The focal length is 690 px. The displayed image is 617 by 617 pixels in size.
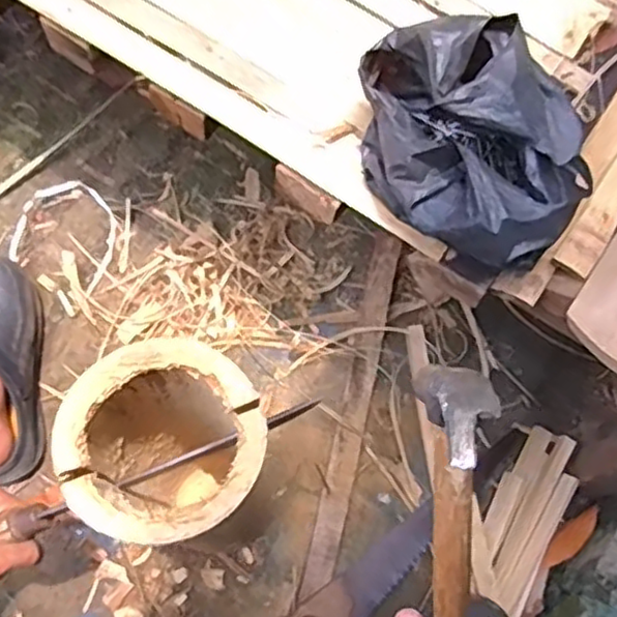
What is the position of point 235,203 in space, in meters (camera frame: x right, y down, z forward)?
(-0.103, -0.141, 0.985)

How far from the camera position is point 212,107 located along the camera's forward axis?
2.130 ft

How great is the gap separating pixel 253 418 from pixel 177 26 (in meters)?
0.417

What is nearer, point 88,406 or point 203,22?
point 88,406

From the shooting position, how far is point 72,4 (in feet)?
2.168

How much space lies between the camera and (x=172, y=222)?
3.180ft

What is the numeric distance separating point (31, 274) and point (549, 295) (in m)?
0.662

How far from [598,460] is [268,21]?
59.6 centimetres

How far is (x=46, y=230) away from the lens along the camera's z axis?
0.961m

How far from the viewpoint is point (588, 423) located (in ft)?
3.019

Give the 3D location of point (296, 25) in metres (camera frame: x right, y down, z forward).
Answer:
(-0.012, -0.253, 0.670)

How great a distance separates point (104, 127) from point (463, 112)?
62.6cm

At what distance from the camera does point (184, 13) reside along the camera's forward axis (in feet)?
2.186

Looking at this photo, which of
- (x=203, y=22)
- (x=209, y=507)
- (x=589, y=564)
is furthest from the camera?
(x=589, y=564)

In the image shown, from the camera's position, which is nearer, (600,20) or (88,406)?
(88,406)

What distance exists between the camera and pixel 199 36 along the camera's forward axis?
66.1 cm

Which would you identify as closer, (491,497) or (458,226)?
(458,226)

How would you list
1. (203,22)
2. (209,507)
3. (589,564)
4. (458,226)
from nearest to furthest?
(209,507) → (458,226) → (203,22) → (589,564)

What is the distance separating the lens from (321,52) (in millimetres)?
659

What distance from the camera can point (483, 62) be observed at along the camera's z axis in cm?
55.9

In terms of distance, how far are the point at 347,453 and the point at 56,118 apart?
2.064ft

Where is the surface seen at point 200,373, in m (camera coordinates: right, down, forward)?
(-0.066, 0.040, 0.414)

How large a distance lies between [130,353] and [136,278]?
53.5 cm
